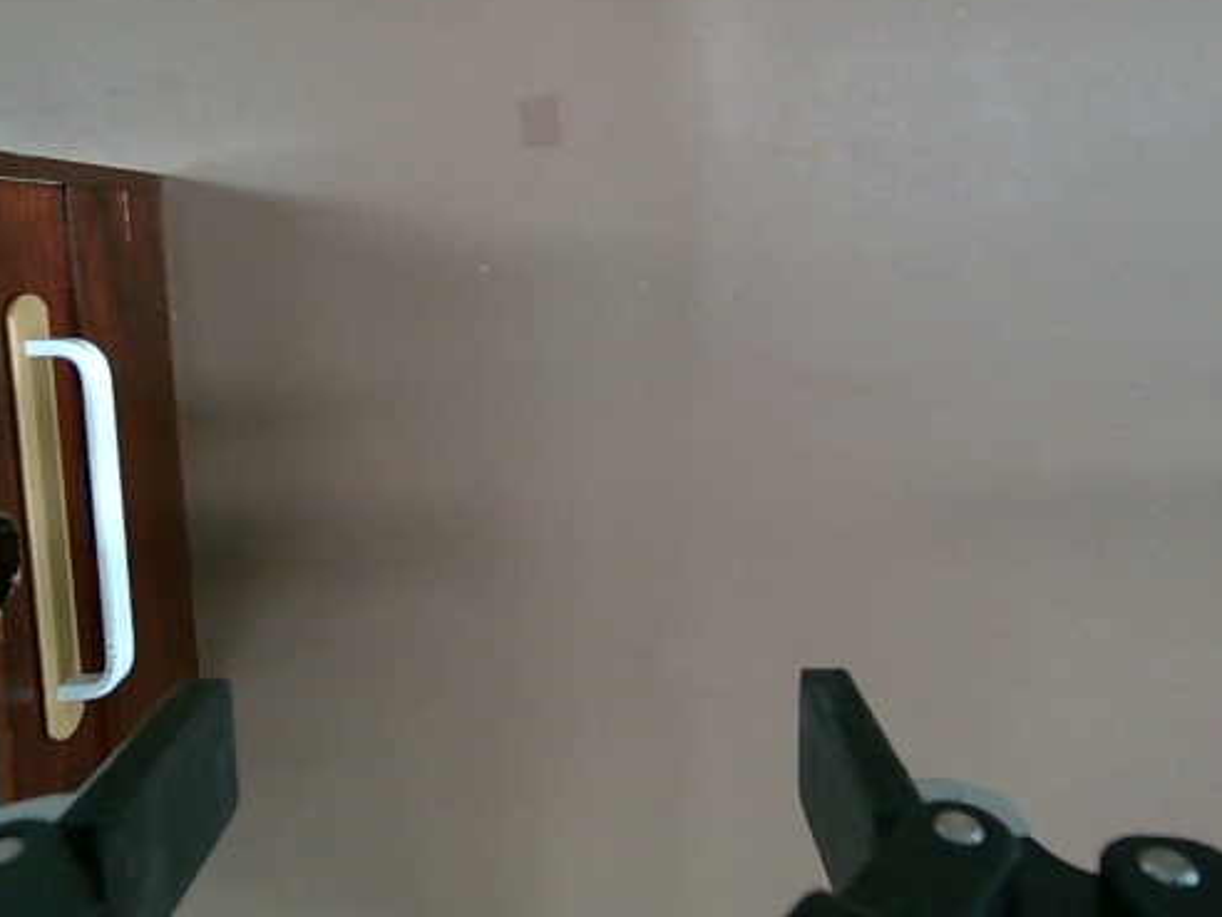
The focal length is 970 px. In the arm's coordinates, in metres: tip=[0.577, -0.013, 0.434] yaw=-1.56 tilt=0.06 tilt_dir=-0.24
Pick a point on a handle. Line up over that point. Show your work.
Handle: at (105, 513)
Going straight down, the gripper lands at: (548, 341)
Gap right in the image ~ -0.202 m
Gap up in the image ~ -0.058 m
Image right, in the arm's axes = (cos(yaw), sin(yaw)) = (cos(-1.56), sin(-1.56)) = (0.011, -1.000)
Image up, in the arm's axes = (-sin(yaw), cos(yaw)) = (1.000, 0.011)
Move = gap right * image right + gap up * image up = -0.202 * (0.011, -1.000) + (-0.058) * (1.000, 0.011) = (-0.060, 0.201) m
Target = tip + move = (0.577, -0.013) + (-0.060, 0.201) = (0.517, 0.188) m
Length of the move = sqrt((-0.060)**2 + 0.201**2) = 0.210 m
Lined up to begin with (within 0.02 m)? 0.210 >= 0.02, so no
